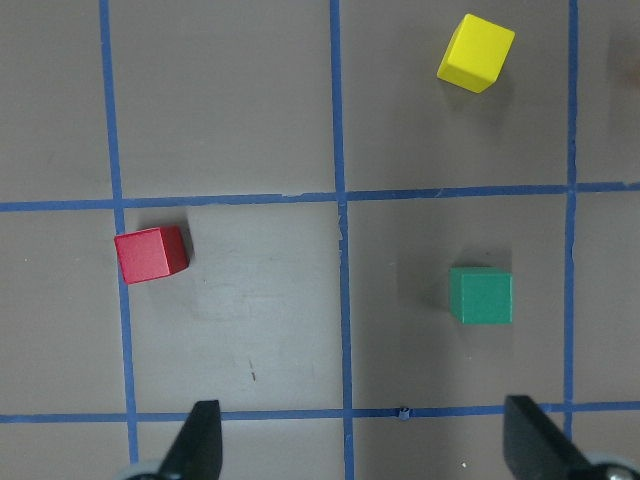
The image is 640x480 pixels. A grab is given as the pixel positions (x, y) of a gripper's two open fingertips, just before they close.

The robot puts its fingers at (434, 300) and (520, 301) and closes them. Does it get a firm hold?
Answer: Yes

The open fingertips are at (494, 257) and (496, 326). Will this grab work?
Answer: Yes

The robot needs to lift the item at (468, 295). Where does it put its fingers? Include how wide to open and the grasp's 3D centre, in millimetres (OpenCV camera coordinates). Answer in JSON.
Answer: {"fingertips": [[433, 294], [520, 289]], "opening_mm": 89, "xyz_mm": [158, 52, 477]}

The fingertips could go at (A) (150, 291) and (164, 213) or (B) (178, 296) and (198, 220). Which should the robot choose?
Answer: A

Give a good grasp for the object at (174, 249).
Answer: [[149, 214], [160, 290]]

